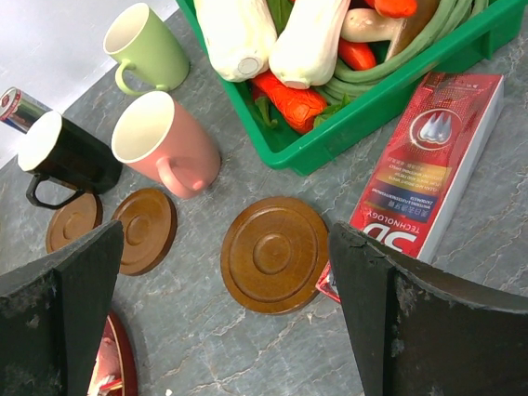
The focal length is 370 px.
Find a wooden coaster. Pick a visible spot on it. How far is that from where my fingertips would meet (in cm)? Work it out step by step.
Where the fingertips would meet: pixel (223, 231), depth ≈ 14.9 cm
Wooden coaster: pixel (274, 247), depth ≈ 33.7 cm
Forward = object depth - fingertip depth = 33.7 - 14.9 = 18.8 cm
Right of the fingertips ≈ 4.4 cm
Down from the fingertips ≈ 3.7 cm
Total distance = √(forward² + right² + down²) = √(18.8² + 4.4² + 3.7²) = 19.7 cm
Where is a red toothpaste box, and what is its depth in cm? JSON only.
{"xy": [415, 187], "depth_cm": 26.0}
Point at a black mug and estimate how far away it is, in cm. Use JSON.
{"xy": [58, 151], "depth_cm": 43.2}
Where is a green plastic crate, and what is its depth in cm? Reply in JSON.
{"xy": [481, 35], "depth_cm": 27.5}
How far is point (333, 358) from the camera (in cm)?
28.0
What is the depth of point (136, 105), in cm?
38.3
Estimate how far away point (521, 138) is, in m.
0.270
